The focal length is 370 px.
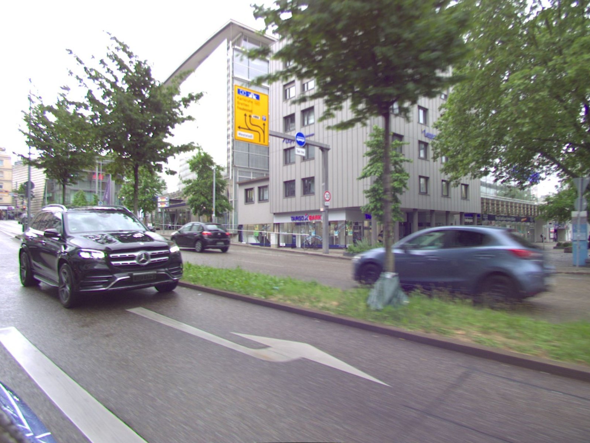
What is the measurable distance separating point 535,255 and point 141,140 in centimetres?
1077

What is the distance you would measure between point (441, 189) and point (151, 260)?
106ft

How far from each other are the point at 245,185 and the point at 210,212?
34.6 feet

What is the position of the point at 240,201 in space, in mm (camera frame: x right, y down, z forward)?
(-6258, -2275, 42408)

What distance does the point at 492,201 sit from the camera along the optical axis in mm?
45712

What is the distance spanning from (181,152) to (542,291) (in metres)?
10.3

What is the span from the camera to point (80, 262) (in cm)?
607

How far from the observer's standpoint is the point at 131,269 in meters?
6.60

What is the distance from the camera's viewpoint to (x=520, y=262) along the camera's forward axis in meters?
6.05

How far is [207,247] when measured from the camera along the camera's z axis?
1770cm

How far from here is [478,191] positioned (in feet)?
129

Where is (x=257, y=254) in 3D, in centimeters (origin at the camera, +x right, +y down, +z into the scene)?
(-209, 178, 2088)

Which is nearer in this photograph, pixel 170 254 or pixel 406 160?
pixel 170 254

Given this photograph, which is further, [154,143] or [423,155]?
[423,155]

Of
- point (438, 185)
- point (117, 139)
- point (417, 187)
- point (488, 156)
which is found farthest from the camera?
point (438, 185)

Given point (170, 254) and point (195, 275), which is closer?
point (170, 254)

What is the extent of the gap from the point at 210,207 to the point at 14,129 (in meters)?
15.7

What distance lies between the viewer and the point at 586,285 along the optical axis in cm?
557

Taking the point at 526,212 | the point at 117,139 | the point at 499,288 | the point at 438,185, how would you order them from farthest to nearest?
the point at 526,212 → the point at 438,185 → the point at 117,139 → the point at 499,288

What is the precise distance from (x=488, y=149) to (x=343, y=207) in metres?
13.2

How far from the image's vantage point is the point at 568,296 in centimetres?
570

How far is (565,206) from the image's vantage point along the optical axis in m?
38.3

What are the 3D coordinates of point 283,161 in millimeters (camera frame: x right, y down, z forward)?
(-1108, -5672, 35683)
